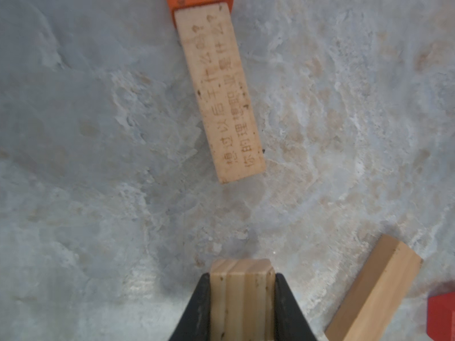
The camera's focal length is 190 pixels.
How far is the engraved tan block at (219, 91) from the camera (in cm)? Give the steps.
Actual size ≈ 2.4 cm
Edges: (196, 97), (246, 85)
Size in the image = √((246 - 196)² + (97 - 85)²) = 51 px
Depth = focal length × actual size / size in the image = 190 × 2.4 / 51 = 8.9 cm
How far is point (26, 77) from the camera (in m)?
0.085
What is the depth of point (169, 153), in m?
0.100
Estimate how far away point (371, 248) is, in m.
0.132
